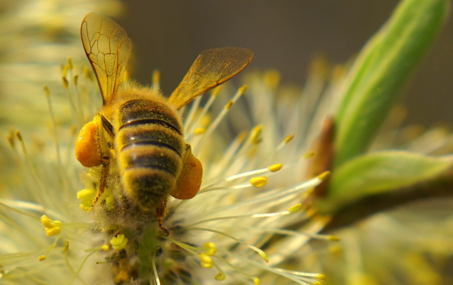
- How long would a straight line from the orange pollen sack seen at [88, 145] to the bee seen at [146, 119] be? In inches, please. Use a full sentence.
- The 3D distance between the orange pollen sack seen at [88, 145] and the bee seen at [146, 119] comes to 0.2 inches.
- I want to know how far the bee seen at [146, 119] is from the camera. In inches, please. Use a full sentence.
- The camera is separated from the bee seen at [146, 119] by 1.8 inches.
